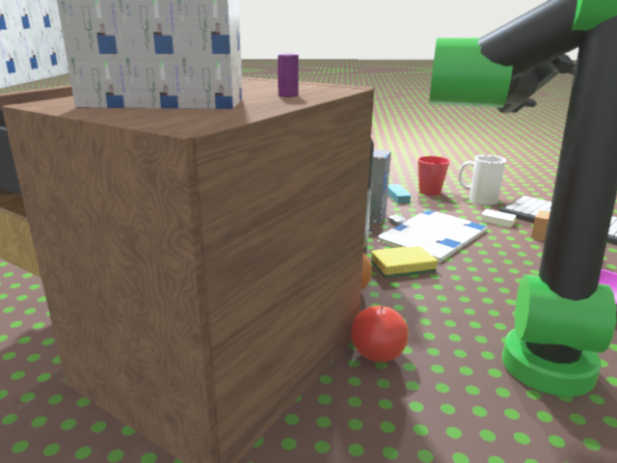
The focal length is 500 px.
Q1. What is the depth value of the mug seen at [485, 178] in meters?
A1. The camera is 1.250 meters from the mug seen at [485, 178].

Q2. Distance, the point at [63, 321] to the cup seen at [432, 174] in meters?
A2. Best guess: 0.978 meters.

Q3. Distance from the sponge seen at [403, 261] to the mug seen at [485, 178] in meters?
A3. It comes to 0.457 meters.

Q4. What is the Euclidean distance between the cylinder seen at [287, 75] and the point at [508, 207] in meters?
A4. My estimate is 0.841 meters.

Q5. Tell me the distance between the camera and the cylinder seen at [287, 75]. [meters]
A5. I'd estimate 0.540 meters.

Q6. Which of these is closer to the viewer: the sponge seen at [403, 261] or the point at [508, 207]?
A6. The nearer one is the sponge seen at [403, 261].

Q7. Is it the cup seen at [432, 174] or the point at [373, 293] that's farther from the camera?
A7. The cup seen at [432, 174] is deeper.

